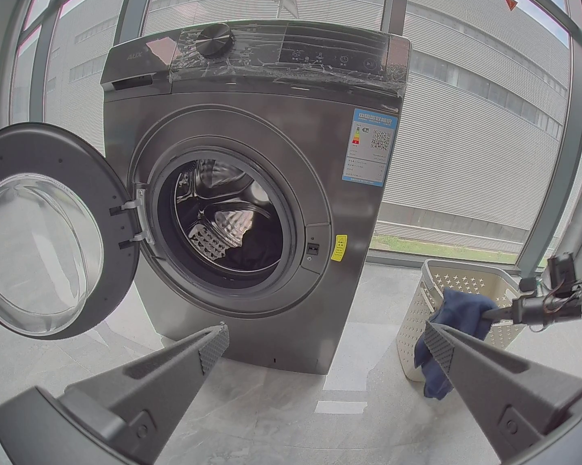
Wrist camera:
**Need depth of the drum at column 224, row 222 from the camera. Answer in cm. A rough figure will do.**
71cm

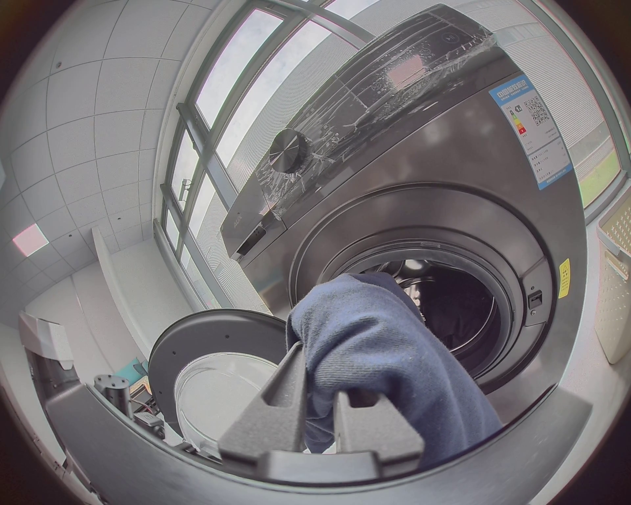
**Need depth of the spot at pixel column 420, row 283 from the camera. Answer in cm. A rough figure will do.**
46cm

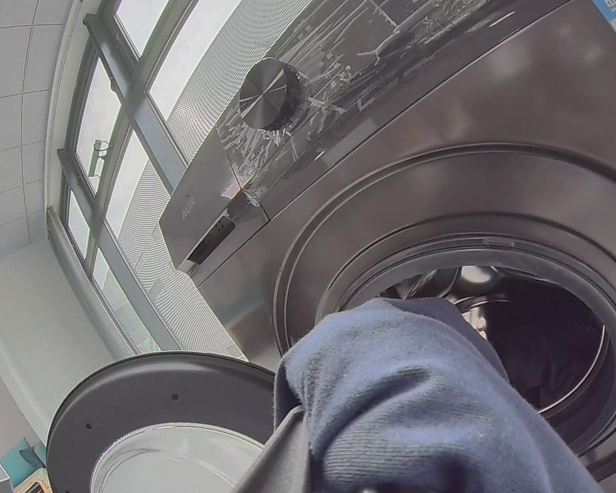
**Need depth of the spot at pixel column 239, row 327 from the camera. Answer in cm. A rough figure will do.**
38cm

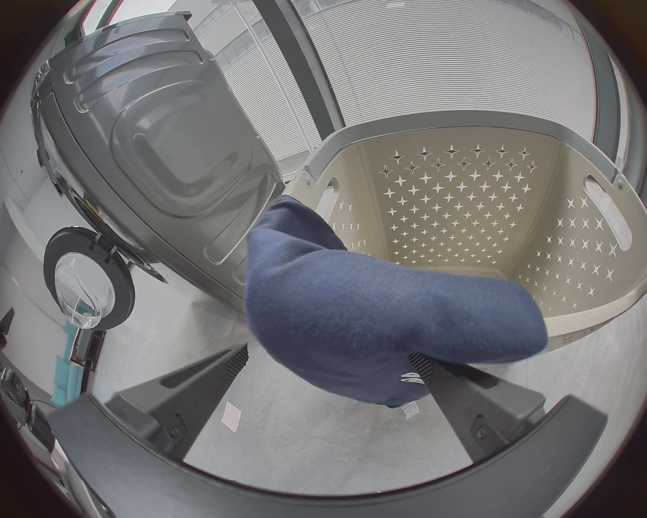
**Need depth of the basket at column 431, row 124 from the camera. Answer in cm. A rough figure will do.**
17cm

